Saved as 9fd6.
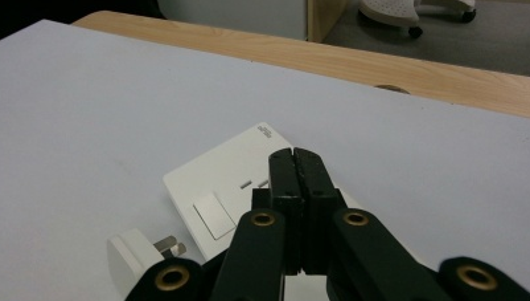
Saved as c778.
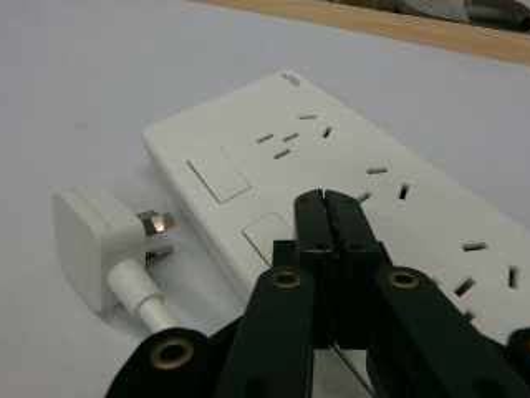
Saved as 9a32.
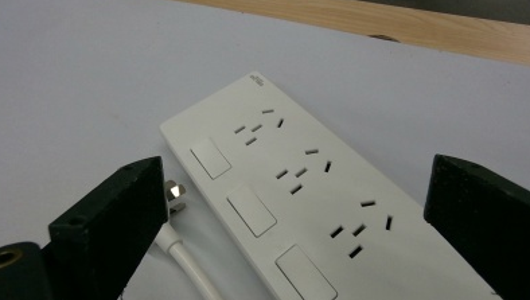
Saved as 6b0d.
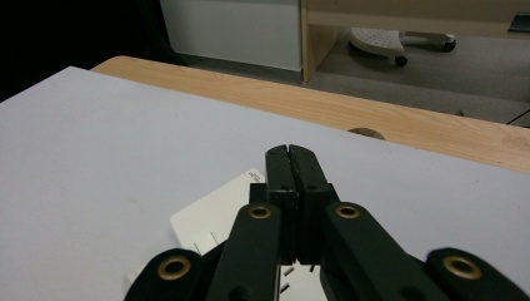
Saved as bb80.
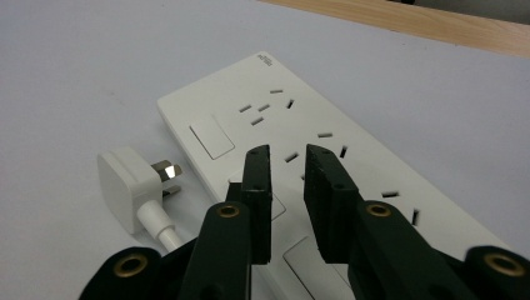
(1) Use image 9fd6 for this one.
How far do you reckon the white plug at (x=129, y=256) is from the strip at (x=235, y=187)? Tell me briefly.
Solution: Straight line: 2.7 in.
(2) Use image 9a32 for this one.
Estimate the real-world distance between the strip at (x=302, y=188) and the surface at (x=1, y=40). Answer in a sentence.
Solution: My estimate is 16.0 in.
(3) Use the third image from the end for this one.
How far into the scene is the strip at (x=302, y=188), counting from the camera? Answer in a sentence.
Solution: The depth is 6.3 in.
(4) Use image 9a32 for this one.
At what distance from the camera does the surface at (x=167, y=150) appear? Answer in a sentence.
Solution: It's roughly 8.6 in from the lens.
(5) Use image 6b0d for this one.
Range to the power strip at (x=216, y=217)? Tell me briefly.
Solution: 8.3 in from the camera.
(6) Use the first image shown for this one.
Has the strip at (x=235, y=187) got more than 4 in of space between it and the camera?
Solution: Yes
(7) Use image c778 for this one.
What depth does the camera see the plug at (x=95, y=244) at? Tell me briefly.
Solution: Roughly 4.5 in.
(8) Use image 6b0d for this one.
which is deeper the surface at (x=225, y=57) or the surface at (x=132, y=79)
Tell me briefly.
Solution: The surface at (x=225, y=57), by depth.
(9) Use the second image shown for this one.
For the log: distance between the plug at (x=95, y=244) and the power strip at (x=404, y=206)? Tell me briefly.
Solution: Looks like 4.0 in.
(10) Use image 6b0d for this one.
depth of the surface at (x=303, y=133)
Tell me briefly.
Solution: Approximately 12.0 in.
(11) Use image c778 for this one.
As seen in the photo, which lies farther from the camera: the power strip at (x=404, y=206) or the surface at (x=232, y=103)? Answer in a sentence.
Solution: The surface at (x=232, y=103) is deeper.
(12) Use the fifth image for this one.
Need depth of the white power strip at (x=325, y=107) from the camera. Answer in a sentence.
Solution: I'd estimate 6.2 in.
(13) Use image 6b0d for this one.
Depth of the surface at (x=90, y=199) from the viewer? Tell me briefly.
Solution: Approximately 10.7 in.
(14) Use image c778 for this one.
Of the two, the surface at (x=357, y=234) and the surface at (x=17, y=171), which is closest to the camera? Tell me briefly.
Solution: Looks like the surface at (x=357, y=234).
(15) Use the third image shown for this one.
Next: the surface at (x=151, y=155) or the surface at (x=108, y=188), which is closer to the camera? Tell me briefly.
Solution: The surface at (x=108, y=188).
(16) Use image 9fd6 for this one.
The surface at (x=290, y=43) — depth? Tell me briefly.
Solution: 15.1 in, roughly.
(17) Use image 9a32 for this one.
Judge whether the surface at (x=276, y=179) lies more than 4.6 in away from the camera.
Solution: Yes
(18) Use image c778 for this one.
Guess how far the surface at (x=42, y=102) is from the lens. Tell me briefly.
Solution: Around 9.4 in.
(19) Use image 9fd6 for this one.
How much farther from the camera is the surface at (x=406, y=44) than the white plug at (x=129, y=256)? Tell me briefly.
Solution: Approximately 52.5 in.
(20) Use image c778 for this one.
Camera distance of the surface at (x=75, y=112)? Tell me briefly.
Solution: 8.9 in from the camera.
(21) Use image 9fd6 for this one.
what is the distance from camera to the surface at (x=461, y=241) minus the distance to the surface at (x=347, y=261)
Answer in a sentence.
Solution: The surface at (x=461, y=241) is farther by 4.0 in.
